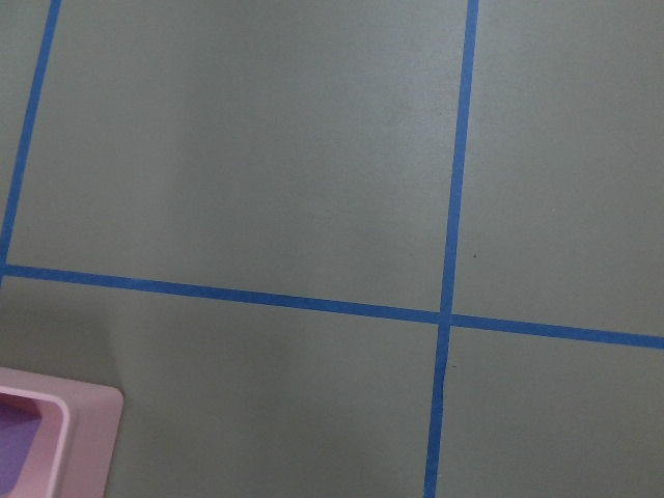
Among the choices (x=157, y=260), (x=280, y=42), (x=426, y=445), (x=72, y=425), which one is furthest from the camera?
(x=280, y=42)

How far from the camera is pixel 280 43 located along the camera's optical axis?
450 millimetres

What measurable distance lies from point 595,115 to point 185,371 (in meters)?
0.429

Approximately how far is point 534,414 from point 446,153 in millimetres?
235

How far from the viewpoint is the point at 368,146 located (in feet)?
1.422

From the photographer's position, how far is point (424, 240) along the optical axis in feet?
1.377

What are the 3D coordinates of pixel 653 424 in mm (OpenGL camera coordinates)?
(265, -147, -393)

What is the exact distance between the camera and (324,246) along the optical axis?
42.1 centimetres

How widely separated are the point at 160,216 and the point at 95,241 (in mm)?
61

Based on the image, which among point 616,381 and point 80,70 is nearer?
point 616,381

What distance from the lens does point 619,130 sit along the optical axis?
43.0 centimetres

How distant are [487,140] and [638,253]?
16.3 cm

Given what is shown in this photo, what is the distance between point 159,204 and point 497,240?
0.302 meters

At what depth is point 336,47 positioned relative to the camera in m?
0.448

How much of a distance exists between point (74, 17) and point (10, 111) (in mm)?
109

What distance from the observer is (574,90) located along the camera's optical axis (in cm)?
43.7

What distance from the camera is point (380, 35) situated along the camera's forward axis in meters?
0.449

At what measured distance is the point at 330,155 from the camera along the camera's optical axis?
0.433 m

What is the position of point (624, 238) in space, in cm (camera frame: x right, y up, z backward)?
(25.4, 0.8, -41.6)

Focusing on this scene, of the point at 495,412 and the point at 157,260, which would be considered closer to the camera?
the point at 495,412

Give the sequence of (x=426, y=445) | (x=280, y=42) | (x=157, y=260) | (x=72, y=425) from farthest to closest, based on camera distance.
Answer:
(x=280, y=42)
(x=157, y=260)
(x=426, y=445)
(x=72, y=425)

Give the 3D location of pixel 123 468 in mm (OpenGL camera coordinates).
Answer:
(-173, -185, -398)

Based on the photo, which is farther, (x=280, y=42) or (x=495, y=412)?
(x=280, y=42)
